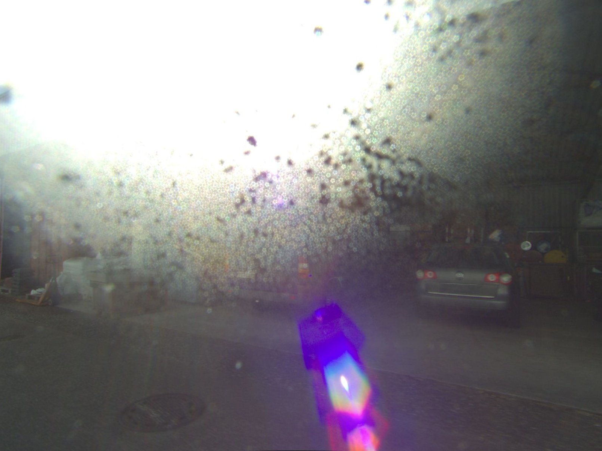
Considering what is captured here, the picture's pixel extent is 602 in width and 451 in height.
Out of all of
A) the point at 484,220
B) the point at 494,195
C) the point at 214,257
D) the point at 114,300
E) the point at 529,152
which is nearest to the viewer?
the point at 114,300

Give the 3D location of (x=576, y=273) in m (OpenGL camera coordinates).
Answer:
(7.67, -1.27, -10.41)

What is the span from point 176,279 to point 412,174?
11.0 metres

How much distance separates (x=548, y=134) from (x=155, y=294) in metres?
11.5

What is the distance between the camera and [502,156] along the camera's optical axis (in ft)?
43.5

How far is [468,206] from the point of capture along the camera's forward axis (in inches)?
681

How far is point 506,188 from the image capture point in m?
16.5

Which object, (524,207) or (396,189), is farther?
(396,189)

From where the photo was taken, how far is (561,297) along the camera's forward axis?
32.3ft

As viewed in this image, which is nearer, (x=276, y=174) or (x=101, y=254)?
(x=101, y=254)

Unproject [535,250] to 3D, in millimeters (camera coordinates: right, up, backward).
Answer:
(7797, -797, -12407)

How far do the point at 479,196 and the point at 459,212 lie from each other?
5.68 ft

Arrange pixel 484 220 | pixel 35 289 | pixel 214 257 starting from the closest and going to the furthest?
pixel 214 257 → pixel 35 289 → pixel 484 220

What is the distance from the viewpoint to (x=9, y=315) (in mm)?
7282

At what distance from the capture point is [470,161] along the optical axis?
14.1 meters

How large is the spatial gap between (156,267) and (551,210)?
15.5 metres

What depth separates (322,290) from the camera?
6.82 meters

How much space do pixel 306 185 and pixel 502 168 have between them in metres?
8.72

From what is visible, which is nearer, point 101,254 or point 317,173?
point 101,254

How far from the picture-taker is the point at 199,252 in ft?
27.3

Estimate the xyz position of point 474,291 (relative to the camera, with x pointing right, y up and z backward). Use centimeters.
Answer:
(288, -106, -618)

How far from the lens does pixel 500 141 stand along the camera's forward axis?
38.0ft

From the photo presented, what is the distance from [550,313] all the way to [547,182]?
9.57 metres
